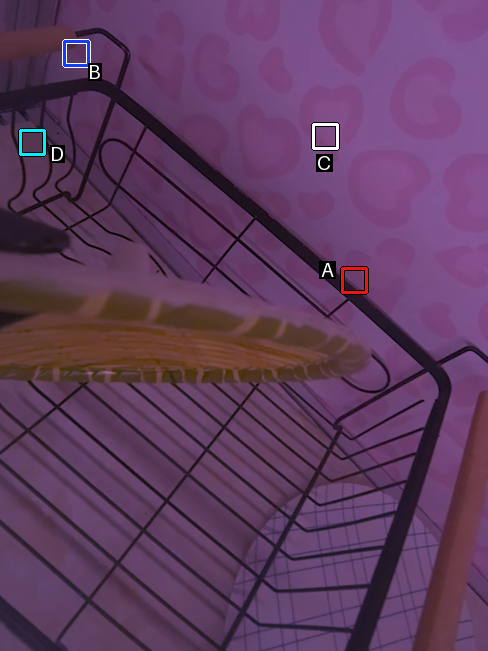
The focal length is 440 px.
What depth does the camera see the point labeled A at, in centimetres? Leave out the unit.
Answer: 43.0
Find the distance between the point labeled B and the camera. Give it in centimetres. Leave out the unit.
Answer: 49.3
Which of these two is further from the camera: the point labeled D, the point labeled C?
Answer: point labeled D
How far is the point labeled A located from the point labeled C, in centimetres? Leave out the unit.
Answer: 14.2
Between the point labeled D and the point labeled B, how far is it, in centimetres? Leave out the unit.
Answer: 11.5
